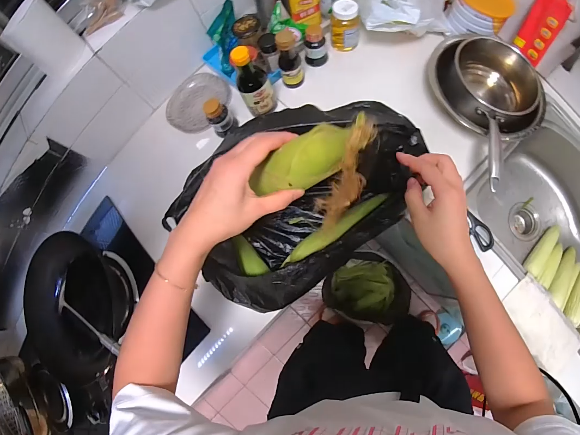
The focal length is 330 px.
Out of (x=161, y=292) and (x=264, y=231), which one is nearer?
(x=161, y=292)

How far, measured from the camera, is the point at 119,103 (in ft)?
2.08

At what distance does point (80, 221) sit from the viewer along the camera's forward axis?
0.76 m

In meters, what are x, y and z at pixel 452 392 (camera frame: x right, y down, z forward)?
(0.255, 0.281, 0.435)

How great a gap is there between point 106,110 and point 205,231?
509 mm

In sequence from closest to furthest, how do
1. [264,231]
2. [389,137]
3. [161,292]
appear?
[161,292] → [389,137] → [264,231]

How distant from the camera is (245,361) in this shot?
4.342 ft

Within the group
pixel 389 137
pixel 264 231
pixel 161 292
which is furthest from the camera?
pixel 264 231

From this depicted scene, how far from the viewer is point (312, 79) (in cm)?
70.7

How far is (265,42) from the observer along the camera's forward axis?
0.59 metres

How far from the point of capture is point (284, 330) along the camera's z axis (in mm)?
1322

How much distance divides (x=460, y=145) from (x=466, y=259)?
370 millimetres

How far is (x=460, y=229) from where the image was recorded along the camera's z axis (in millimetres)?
328

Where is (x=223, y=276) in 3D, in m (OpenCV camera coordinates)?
(-0.114, 0.097, 0.552)

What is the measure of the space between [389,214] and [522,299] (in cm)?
35.7

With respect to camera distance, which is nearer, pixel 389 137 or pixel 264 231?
pixel 389 137

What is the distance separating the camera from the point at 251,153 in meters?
0.32

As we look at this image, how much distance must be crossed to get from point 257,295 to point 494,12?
2.424 feet

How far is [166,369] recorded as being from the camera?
0.32 meters

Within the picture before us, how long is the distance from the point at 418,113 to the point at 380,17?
0.22 metres

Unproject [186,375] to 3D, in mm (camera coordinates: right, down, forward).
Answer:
(-512, 702, 1373)

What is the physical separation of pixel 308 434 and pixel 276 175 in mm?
253
